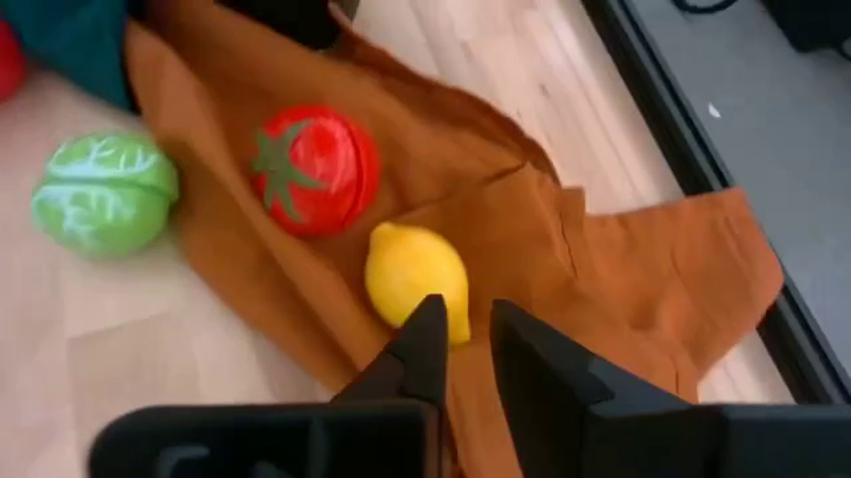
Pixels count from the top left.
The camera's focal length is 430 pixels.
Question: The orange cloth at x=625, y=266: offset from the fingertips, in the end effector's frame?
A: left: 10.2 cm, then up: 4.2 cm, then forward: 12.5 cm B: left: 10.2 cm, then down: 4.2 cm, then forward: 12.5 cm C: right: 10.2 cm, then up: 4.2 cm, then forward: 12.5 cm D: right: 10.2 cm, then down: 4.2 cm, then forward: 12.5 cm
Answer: D

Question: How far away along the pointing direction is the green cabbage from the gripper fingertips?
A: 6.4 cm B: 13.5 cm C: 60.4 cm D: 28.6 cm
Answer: A

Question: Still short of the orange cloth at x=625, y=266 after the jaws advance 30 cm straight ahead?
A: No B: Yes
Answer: A

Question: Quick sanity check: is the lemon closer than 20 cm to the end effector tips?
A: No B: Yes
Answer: B

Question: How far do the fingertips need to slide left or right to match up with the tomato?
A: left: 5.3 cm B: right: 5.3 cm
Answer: A

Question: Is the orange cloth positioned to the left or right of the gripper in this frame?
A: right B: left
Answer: A

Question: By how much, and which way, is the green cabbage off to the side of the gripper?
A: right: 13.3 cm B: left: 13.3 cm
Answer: B

